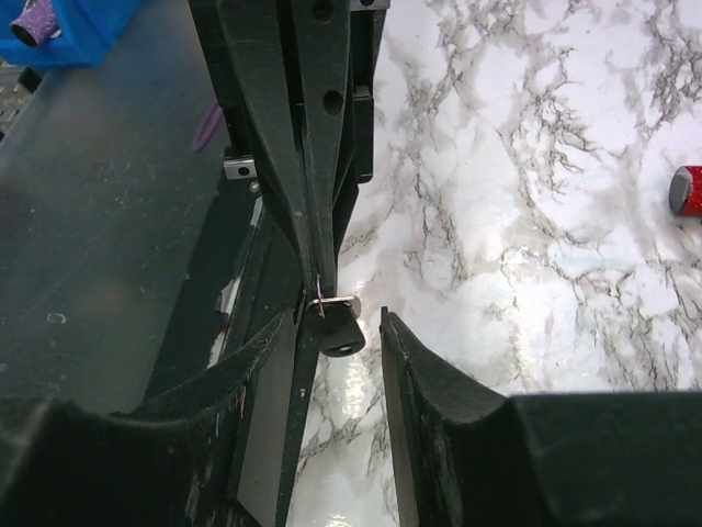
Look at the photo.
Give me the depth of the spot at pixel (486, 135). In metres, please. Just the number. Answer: 0.437
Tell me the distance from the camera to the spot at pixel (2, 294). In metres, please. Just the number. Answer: 0.473
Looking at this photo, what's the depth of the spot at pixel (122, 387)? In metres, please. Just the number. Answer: 0.387
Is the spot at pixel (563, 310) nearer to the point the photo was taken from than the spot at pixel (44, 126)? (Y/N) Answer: Y
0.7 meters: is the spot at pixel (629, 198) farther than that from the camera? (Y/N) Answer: N
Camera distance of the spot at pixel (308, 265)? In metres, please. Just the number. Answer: 0.179
